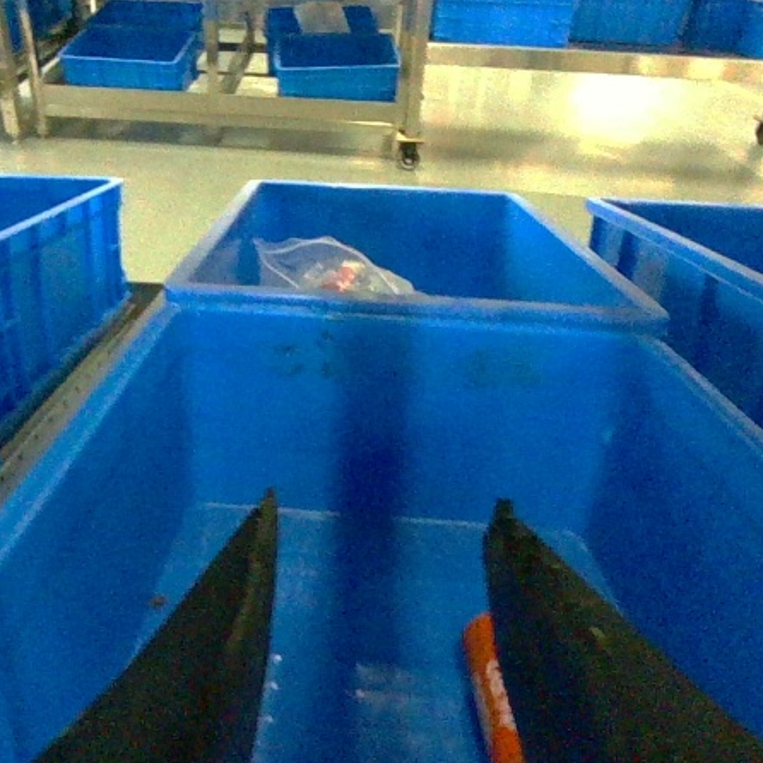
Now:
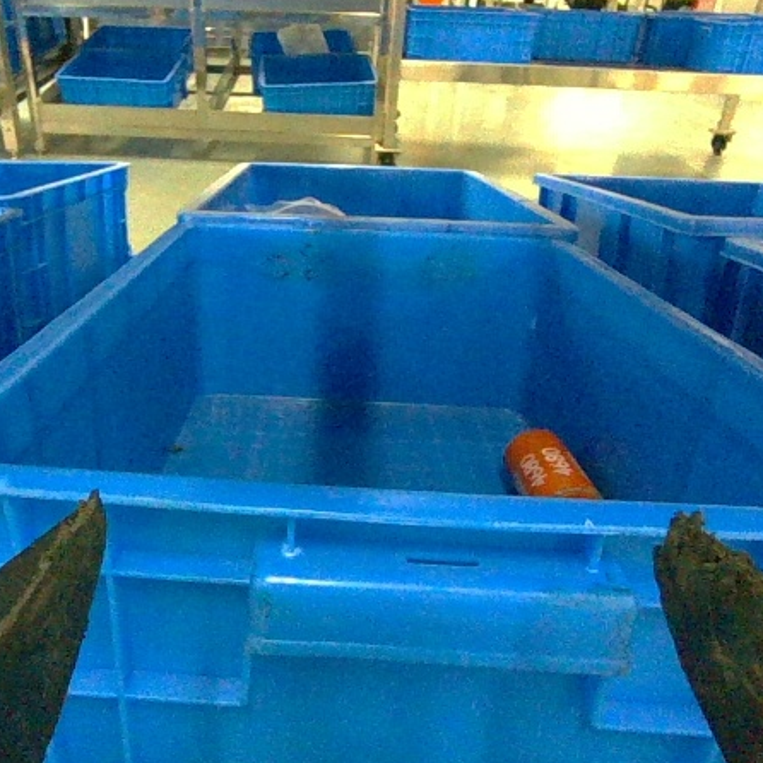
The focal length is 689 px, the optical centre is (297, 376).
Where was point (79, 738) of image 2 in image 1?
out of view
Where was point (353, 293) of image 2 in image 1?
[381, 392]
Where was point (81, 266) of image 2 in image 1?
[62, 308]
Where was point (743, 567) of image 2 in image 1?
on the gripper
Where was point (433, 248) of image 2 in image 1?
[484, 342]
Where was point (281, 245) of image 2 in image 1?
[292, 334]
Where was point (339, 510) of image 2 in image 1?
out of view
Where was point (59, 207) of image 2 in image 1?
[31, 250]
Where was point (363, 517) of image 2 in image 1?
out of view
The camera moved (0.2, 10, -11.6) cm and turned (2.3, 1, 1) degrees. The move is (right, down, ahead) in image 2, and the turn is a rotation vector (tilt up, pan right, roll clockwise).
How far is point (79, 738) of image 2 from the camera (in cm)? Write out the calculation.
In image 1: out of view, so can't triangulate
Depth by eye ≈ 22.6 cm
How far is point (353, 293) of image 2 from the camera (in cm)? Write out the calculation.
In image 1: (381, 392)
Lens distortion: small
With the camera's turn undone = (381, 392) rotated by (-2.3, -1, -1) degrees = (369, 418)
Parallax in y = 418 - 293 = 125 px
Pixels from centre = 418 - 376 = 42 px
Depth = (focal length · move down - pixels from centre · move ahead) / parallax = (689 · 10 - 42 · (-11.6)) / 125 = (6890 - (-487.2)) / 125 = 7377.2 / 125 = 59.0 cm
